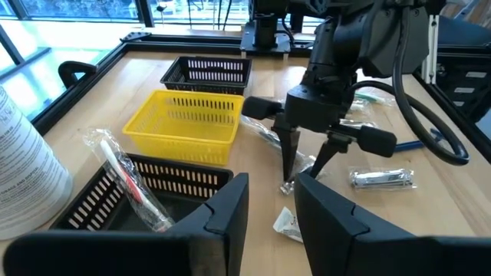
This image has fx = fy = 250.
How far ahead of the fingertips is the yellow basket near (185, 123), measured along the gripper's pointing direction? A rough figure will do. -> 31 centimeters
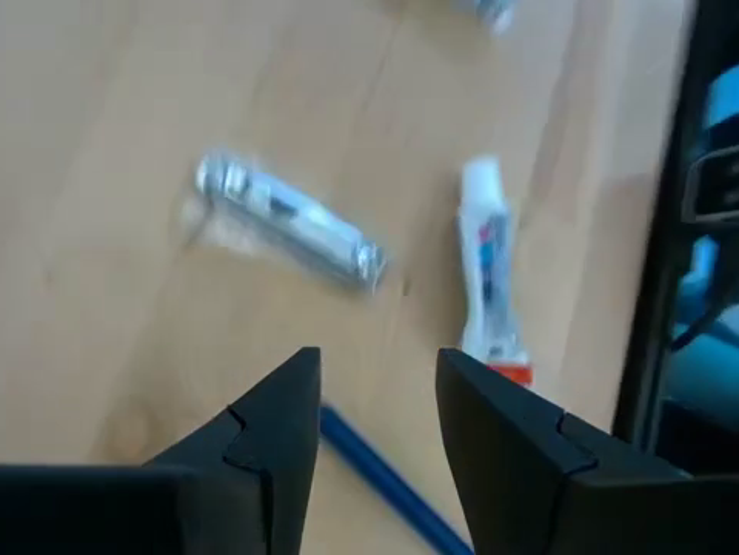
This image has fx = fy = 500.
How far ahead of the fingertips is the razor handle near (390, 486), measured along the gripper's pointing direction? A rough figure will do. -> 6 centimeters
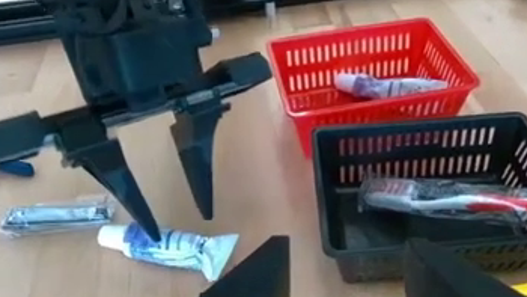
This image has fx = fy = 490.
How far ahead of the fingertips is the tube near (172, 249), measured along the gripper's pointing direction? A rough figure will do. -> 19 centimeters
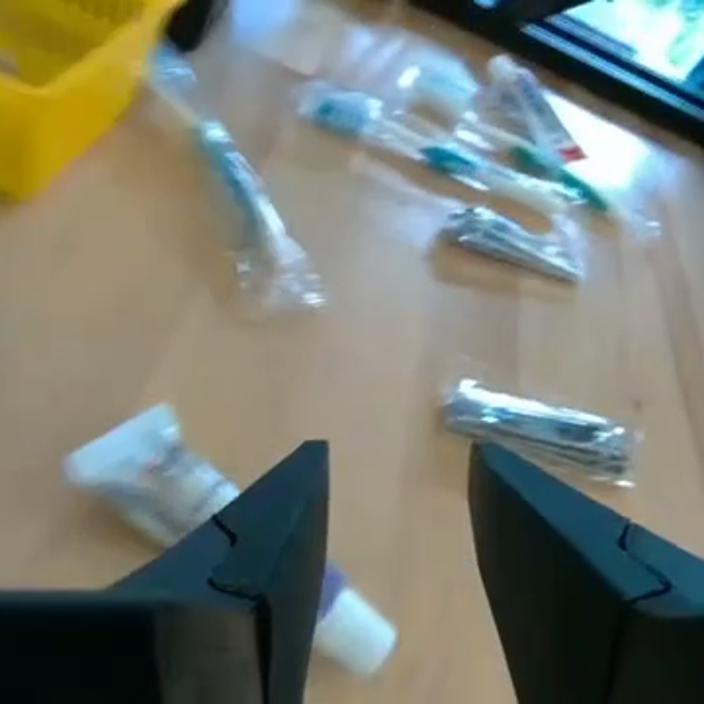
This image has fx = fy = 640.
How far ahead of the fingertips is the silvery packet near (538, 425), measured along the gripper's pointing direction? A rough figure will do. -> 13 centimeters
